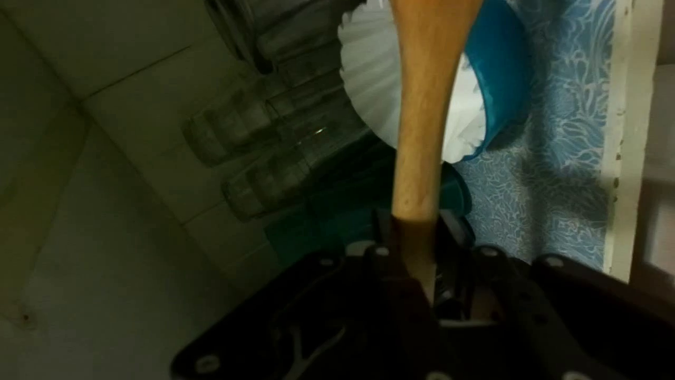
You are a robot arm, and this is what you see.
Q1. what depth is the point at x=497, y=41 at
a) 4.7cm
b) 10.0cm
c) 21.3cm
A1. c

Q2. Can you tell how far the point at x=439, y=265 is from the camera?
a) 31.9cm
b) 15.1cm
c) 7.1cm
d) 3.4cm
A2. b

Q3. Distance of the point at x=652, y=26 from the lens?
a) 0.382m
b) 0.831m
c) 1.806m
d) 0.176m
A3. d

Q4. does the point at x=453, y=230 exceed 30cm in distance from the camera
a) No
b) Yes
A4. a

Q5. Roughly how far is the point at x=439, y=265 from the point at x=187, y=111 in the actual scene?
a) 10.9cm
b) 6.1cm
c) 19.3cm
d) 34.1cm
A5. d

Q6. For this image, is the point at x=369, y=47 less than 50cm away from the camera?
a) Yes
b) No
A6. a

